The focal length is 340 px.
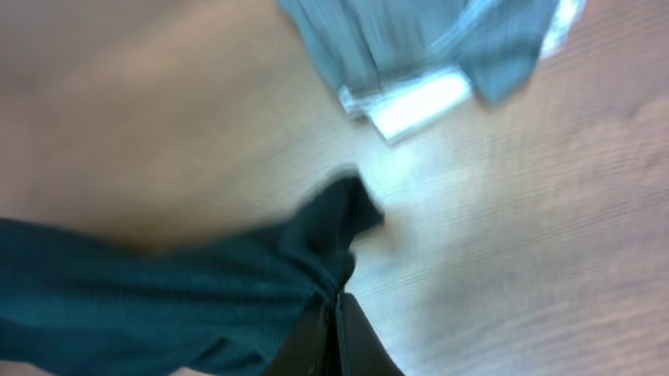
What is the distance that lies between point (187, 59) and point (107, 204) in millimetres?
248

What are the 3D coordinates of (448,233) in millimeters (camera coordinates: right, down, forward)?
(133, 53, 385)

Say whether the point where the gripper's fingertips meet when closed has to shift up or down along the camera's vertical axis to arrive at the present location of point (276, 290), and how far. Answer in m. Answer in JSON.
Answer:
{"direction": "down", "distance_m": 0.076}

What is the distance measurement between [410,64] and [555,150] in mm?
189

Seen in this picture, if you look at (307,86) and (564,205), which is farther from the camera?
(307,86)

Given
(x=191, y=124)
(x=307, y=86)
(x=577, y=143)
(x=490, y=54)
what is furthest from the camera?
(x=191, y=124)

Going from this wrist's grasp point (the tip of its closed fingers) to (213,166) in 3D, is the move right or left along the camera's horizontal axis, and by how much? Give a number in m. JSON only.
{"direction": "left", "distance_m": 0.162}

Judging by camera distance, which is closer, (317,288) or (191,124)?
(317,288)

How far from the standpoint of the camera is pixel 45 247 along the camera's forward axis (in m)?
0.39

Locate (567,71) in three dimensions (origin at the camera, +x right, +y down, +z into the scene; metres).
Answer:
(0.262, -0.128, 0.373)

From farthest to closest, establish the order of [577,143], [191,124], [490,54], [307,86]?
[191,124], [307,86], [577,143], [490,54]

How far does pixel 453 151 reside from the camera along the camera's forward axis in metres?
0.39

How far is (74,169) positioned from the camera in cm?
52.5

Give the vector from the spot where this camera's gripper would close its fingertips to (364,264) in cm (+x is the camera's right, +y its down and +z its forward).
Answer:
(3.9, 5.8, 30.7)

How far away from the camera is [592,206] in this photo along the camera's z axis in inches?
13.91

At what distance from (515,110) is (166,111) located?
466mm

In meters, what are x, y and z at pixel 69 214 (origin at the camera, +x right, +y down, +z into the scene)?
(-0.405, 0.043, 0.518)

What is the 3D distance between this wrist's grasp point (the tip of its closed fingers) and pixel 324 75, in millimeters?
313

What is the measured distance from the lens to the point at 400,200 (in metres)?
0.40

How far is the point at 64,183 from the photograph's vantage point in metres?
0.53

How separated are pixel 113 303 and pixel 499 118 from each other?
0.47 meters

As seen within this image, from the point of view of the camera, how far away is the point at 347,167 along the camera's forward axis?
1.383ft

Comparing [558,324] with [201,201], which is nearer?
[558,324]

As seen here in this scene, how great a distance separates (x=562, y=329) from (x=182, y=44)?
23.89 inches

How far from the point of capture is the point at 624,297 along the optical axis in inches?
13.29

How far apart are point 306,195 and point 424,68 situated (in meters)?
0.20

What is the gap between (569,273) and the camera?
1.154 feet
